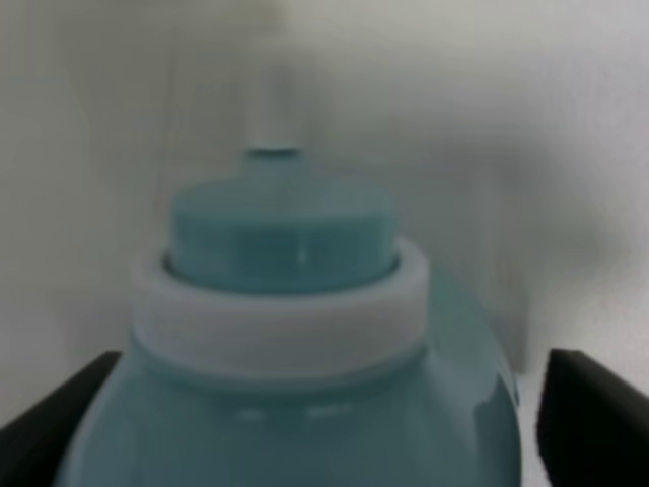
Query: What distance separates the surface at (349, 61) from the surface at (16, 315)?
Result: Roughly 10.3 centimeters
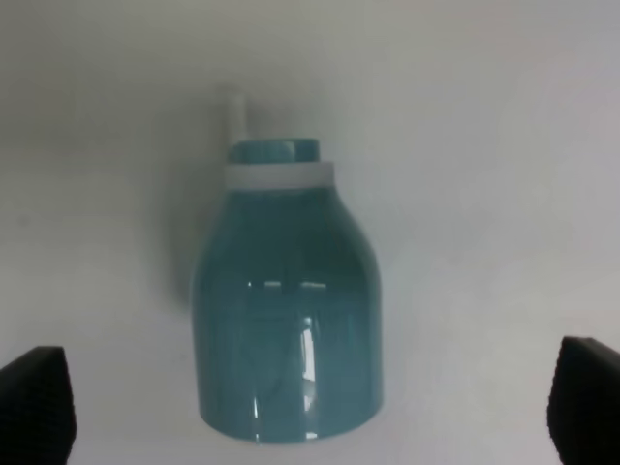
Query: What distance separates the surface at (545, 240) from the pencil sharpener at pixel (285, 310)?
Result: Roughly 14.0 centimeters
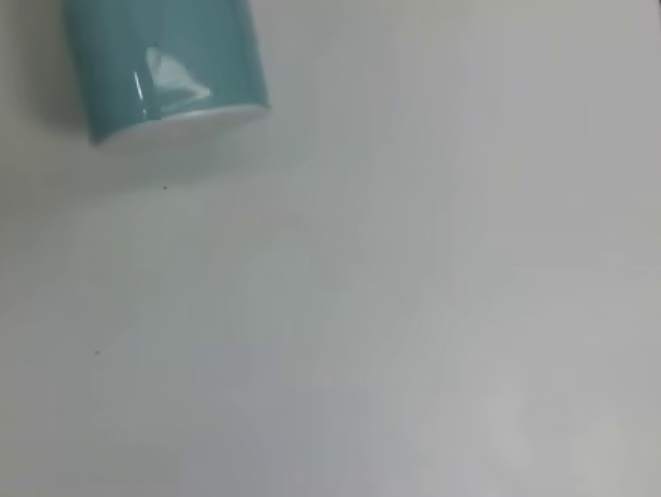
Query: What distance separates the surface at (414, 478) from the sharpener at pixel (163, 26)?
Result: Roughly 20.9 centimeters
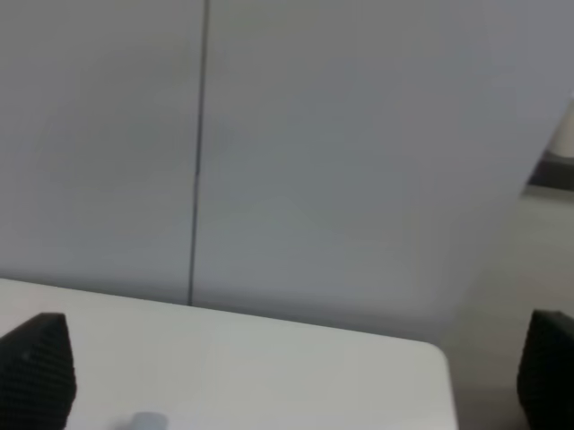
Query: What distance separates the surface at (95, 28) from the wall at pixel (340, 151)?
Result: Roughly 29.0 centimeters
